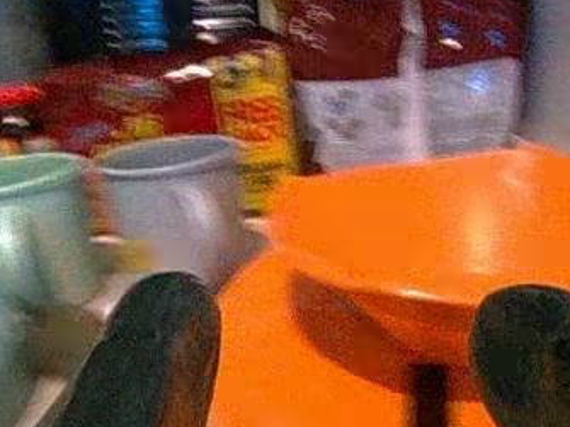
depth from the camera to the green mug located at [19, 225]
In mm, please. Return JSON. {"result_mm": 351}
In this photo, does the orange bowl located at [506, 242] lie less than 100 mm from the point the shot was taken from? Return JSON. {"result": false}
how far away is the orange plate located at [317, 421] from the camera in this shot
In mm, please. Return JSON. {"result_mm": 253}
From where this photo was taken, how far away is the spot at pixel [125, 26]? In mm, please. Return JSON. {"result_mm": 655}
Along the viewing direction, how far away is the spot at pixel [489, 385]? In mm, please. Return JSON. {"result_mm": 97}
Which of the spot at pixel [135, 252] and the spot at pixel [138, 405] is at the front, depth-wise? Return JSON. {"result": "spot at pixel [138, 405]"}
